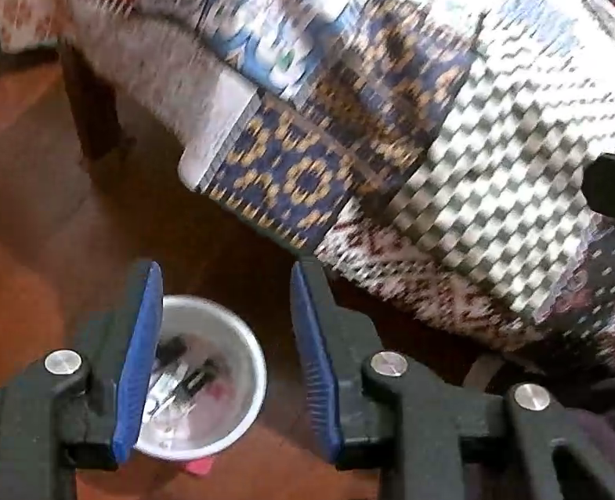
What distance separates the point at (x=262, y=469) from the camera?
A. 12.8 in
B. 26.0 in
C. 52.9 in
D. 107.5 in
B.
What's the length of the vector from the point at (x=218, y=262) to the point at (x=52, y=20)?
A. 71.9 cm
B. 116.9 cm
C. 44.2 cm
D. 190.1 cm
C.
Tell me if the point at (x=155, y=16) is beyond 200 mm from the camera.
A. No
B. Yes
B.
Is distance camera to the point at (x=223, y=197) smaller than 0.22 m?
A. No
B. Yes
A.
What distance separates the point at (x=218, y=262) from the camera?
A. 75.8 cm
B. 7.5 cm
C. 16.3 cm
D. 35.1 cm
A.
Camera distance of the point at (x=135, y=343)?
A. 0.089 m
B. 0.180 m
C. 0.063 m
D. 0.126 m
A.
